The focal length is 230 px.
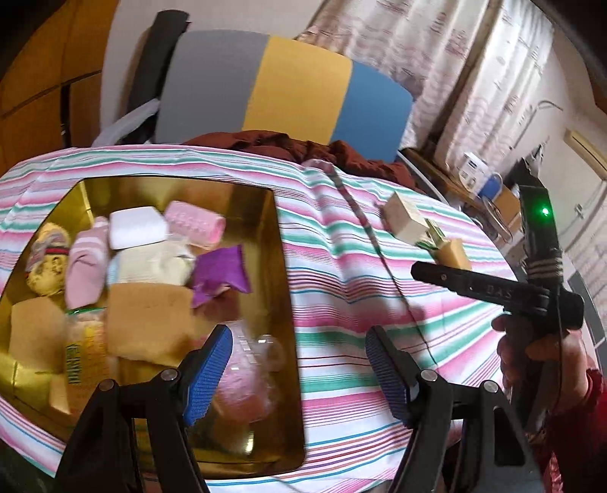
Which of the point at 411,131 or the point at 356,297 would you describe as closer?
the point at 356,297

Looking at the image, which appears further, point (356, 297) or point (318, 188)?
point (318, 188)

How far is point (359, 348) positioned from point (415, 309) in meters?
0.112

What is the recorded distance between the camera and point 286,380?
0.143m

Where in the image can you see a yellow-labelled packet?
(77,360)

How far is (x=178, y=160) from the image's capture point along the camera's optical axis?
34.3 centimetres

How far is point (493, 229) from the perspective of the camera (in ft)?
4.945

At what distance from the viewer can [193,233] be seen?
218 millimetres

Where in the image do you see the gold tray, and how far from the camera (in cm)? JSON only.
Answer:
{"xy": [282, 303], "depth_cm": 18.0}

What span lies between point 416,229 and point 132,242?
1.362 feet

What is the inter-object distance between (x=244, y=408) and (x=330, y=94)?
1034mm

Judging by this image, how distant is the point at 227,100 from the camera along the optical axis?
0.707m

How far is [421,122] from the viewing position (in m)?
1.047

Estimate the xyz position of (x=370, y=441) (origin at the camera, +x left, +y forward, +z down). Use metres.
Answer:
(-0.063, 0.154, 0.154)

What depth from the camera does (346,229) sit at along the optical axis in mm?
342

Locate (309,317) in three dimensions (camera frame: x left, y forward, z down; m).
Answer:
(-0.010, 0.221, 0.051)

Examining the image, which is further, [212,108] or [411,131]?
[411,131]

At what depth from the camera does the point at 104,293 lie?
0.160 meters

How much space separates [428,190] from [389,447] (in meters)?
0.954
